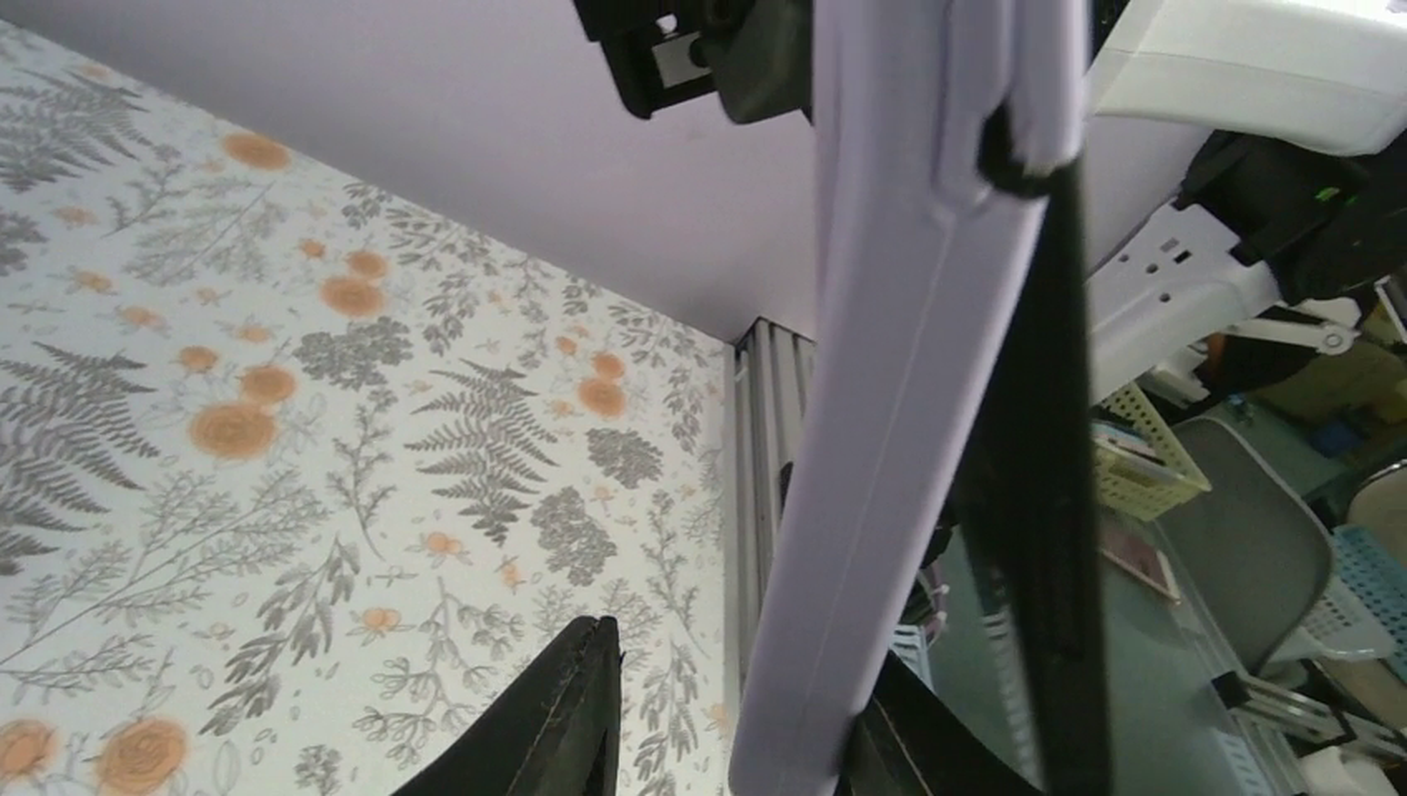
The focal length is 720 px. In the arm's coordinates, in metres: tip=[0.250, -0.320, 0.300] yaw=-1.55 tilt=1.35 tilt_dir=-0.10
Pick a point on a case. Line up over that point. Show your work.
Case: pixel (905, 382)
Spot straight below the gripper: below the picture
Error right in the picture ~ -0.013 m
Error up in the picture ~ -0.009 m, ignoring height (the point only appears above the landing spot because of the viewpoint)
Picture right, in the arm's axes = (cos(yaw), sin(yaw)) = (cos(-1.55), sin(-1.55)) = (0.021, -1.000)
Picture up, in the arm's axes = (-sin(yaw), cos(yaw)) = (1.000, 0.021)
Move = error right * picture right + error up * picture up = -0.013 * (0.021, -1.000) + (-0.009) * (1.000, 0.021) = (-0.009, 0.013) m
Goal = tip + move = (0.250, -0.320) + (-0.009, 0.013) = (0.241, -0.307) m
Distance to move = sqrt((-0.009)**2 + 0.013**2) = 0.016 m
Lined up already (within 0.02 m)? 0.016 < 0.02, so yes
